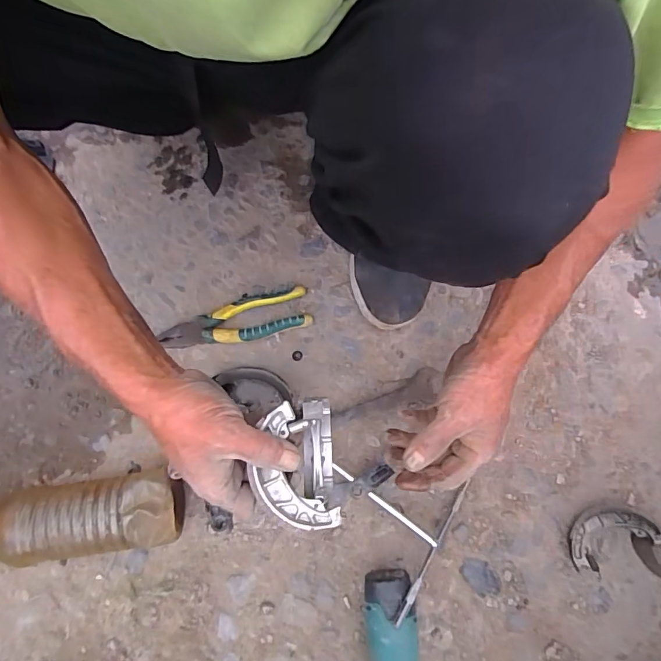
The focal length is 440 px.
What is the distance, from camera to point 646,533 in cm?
47.9

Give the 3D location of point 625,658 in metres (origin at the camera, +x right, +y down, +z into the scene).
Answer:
(0.323, 0.360, 0.484)

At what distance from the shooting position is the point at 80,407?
1.748ft

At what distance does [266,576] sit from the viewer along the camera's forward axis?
49.5 centimetres

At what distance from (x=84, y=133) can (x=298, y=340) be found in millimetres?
431

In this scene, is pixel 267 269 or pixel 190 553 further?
pixel 267 269

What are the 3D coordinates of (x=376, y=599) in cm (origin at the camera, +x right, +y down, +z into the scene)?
(4.7, 27.6, 45.3)

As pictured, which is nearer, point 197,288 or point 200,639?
point 200,639

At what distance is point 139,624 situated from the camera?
0.479 m

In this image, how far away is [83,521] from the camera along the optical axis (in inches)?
17.12

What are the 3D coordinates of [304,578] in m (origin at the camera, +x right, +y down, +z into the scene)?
(-0.030, 0.278, 0.495)

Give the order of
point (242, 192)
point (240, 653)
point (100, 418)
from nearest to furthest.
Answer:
point (240, 653) < point (100, 418) < point (242, 192)

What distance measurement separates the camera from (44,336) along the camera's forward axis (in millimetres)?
556

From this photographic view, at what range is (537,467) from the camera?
533 millimetres

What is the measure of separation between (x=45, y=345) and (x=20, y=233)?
0.292 meters

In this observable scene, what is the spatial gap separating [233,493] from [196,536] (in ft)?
0.746

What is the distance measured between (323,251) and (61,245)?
0.326 metres

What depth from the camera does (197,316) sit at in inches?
21.71

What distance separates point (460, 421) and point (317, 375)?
0.227 meters

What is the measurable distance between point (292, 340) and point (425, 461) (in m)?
0.248

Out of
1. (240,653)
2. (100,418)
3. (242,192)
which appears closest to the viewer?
(240,653)

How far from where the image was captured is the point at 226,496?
1.068 ft

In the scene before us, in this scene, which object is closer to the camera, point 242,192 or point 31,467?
point 31,467
